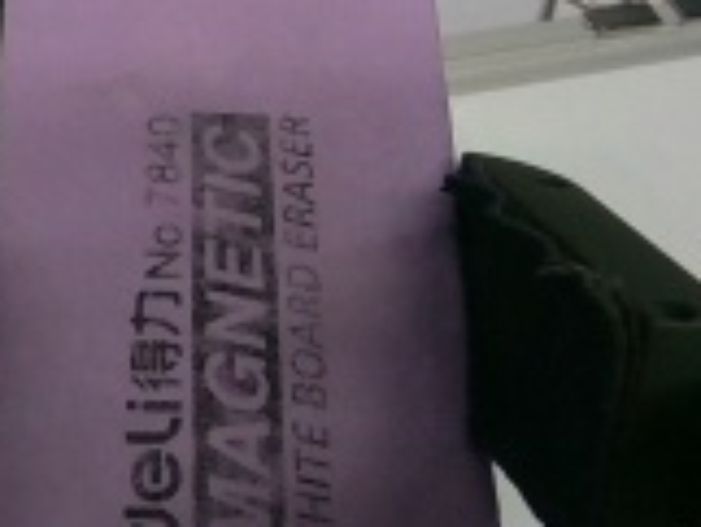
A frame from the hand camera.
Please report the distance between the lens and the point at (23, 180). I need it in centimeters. About 8.4cm.
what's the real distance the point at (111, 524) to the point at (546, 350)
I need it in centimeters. About 3.7cm.
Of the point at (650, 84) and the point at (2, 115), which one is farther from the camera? The point at (650, 84).
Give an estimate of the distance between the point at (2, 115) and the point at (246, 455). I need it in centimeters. About 3.9cm.
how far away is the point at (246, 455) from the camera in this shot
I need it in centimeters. About 8.0cm.
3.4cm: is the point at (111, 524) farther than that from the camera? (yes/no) Yes.
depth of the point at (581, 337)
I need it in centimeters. About 7.5cm.
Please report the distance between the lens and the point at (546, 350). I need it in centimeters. About 7.9cm.
